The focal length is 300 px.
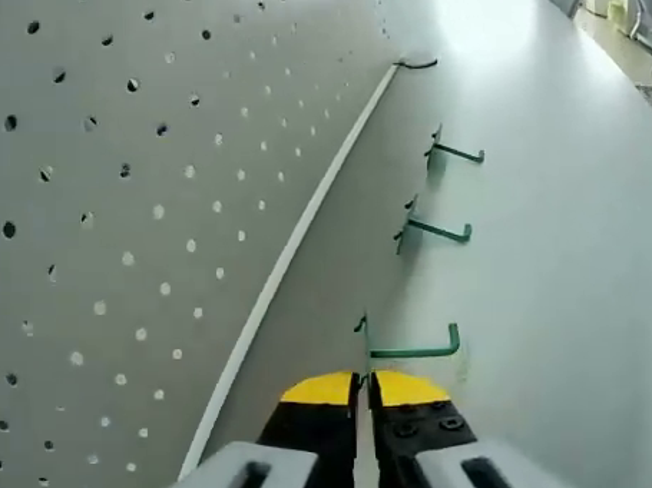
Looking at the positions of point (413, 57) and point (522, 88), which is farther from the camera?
point (413, 57)

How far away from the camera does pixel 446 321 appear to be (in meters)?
0.153

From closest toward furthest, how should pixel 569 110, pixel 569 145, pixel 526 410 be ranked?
pixel 526 410 → pixel 569 145 → pixel 569 110

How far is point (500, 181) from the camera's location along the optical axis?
194 mm

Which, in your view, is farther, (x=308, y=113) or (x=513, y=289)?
(x=308, y=113)

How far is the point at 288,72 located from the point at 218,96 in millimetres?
68

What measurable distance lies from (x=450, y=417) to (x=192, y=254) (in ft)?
0.437

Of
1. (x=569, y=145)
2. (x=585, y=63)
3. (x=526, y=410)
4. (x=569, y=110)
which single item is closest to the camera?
(x=526, y=410)

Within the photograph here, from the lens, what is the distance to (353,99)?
0.273m

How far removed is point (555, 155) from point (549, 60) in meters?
0.238

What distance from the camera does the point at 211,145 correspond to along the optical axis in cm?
14.3

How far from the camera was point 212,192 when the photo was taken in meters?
0.151

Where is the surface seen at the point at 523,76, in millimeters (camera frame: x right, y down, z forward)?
(235, -204, 268)

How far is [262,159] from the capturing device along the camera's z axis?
0.180 metres

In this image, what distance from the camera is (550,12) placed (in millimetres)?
420

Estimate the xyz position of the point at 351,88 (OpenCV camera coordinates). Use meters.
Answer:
(0.022, -0.150, 0.265)

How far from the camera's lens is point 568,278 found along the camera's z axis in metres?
0.135

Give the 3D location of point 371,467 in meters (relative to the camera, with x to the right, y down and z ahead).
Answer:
(0.019, 0.112, 0.120)

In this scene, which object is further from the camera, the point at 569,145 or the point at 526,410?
the point at 569,145

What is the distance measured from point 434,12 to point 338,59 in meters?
0.554

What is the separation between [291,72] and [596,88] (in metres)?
0.357

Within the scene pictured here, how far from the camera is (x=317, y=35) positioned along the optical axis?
0.655ft

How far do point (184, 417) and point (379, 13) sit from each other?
0.438 meters
